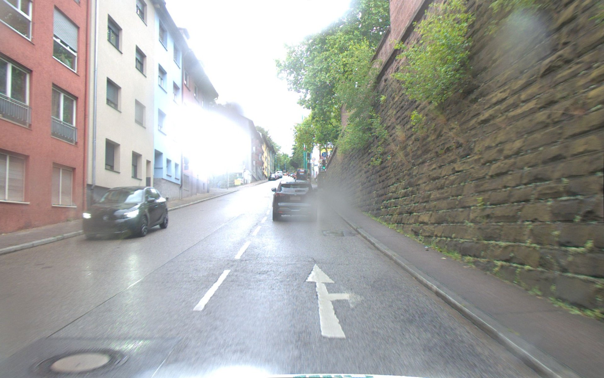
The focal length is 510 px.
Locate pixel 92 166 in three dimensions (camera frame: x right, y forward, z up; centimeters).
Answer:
(-900, 2129, 79)

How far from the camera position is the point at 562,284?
6370 mm

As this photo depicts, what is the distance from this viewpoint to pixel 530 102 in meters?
8.20

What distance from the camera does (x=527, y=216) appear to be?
7.61 metres

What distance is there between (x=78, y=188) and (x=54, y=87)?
393cm

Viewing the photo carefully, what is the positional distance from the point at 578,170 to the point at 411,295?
2.68 meters

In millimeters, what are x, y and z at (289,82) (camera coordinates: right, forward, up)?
(-1720, 50528, 9840)

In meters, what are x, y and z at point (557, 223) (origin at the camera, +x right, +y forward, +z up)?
(3.31, 6.70, -0.47)

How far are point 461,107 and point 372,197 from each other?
1065cm

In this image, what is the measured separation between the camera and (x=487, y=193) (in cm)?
932

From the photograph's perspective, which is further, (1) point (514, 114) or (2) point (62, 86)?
(2) point (62, 86)

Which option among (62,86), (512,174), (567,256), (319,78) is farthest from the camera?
(319,78)

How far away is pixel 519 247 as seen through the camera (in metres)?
7.60

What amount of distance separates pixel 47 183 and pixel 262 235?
825 cm

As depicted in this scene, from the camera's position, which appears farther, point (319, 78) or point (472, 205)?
point (319, 78)

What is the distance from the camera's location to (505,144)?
892 cm

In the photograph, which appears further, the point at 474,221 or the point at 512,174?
the point at 474,221

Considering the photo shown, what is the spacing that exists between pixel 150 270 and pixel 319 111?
36677 mm

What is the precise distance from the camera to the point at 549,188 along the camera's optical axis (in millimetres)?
7066

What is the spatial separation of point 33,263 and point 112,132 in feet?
46.7

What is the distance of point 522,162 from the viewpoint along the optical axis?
7.95 meters

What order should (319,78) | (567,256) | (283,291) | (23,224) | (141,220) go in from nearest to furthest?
(567,256), (283,291), (141,220), (23,224), (319,78)

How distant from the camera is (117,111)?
24.3 metres
